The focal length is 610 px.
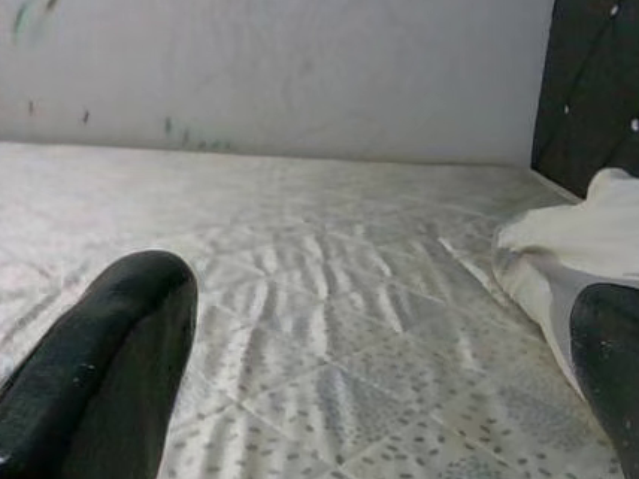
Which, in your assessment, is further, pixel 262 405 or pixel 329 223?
pixel 329 223

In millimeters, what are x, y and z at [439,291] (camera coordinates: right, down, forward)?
(141, 61, 709)

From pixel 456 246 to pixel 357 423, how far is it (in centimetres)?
46.6

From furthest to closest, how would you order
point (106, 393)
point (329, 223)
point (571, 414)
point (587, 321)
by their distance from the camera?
point (329, 223), point (571, 414), point (587, 321), point (106, 393)

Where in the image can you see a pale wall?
(244, 18)

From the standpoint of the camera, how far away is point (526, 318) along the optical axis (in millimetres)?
655

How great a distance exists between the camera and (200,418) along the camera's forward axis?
448 mm

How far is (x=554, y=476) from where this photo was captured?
0.406m

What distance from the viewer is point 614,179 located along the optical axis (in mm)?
615

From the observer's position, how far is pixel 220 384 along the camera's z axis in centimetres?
49.5

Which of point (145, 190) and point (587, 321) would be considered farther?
point (145, 190)

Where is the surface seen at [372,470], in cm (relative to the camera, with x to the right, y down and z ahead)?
(3.5, 15.5, 40.3)

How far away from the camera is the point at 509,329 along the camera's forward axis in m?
0.628

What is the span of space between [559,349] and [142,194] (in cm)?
75.6

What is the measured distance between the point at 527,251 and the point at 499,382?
0.475 feet

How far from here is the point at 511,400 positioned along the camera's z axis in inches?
19.47

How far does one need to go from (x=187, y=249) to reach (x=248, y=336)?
0.255 metres

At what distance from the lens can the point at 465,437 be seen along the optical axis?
443 mm
